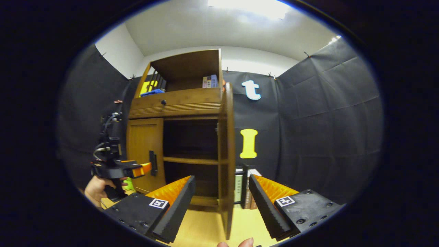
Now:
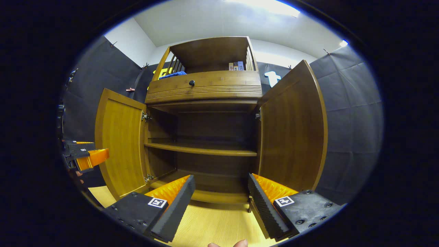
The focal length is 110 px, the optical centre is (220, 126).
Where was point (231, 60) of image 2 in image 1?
[206, 73]
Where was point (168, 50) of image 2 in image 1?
[149, 66]
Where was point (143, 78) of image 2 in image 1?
[129, 90]
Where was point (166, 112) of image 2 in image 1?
hidden
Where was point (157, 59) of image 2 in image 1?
[141, 72]
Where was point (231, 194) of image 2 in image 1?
[205, 198]
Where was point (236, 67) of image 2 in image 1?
[209, 80]
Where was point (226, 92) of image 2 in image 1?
[191, 110]
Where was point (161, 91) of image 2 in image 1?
[141, 108]
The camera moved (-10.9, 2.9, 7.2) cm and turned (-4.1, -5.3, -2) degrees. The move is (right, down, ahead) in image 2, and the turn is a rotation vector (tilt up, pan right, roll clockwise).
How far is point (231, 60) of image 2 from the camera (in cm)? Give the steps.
In image 1: (206, 73)
Lens distortion: too large to triangulate
Depth ~ 77.2 cm
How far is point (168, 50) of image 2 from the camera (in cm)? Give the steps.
In image 1: (149, 66)
Lens distortion: too large to triangulate
Depth ~ 55.6 cm
